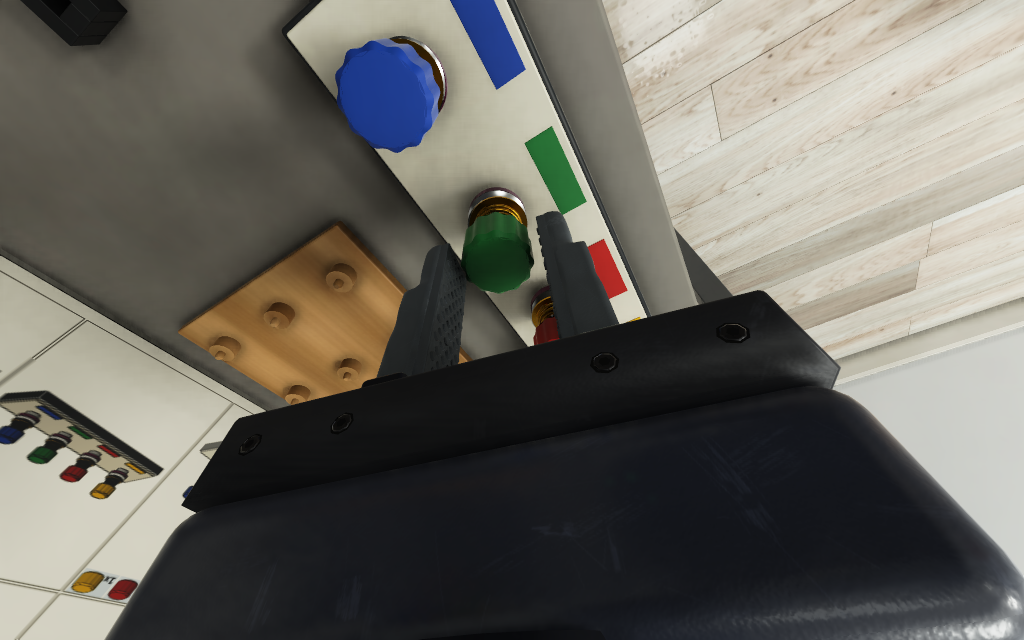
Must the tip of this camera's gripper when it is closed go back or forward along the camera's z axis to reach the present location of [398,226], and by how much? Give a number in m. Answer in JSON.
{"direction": "forward", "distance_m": 0.059}

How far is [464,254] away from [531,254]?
0.026 meters

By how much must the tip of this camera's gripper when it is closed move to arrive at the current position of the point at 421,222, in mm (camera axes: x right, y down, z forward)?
(-47, -27, 58)

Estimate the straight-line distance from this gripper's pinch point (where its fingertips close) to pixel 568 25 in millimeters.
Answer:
102

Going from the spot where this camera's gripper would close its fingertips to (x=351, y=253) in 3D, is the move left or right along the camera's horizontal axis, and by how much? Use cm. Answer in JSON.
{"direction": "left", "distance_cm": 8.9}

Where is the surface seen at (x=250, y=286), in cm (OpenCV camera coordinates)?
(-16.2, -2.1, 22.5)

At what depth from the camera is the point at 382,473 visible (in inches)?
2.35

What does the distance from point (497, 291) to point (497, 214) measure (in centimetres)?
3.1

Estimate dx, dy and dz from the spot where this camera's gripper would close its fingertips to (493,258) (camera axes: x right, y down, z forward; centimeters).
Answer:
(-0.2, 0.6, -1.3)

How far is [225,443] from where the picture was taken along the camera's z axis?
2.97 inches

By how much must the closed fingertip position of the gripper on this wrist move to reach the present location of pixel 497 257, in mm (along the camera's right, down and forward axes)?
(0, 5, -13)

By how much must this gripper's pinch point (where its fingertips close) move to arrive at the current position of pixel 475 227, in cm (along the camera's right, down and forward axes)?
(-0.9, -0.7, -1.1)

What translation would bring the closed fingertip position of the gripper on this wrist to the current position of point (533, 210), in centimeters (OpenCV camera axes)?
(1.6, -2.7, 3.3)

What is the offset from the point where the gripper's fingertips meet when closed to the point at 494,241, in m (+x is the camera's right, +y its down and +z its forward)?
(-0.001, 0.000, -0.018)

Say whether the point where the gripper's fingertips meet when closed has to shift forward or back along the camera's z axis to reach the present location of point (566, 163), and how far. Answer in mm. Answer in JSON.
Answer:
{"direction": "forward", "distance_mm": 19}

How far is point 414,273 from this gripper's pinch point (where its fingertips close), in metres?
0.098

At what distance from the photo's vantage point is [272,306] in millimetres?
231

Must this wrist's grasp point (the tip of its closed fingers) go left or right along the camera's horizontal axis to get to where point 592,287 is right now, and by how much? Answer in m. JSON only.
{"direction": "right", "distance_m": 0.027}

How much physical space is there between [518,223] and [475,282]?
1.17 inches

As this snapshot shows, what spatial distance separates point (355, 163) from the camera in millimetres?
190
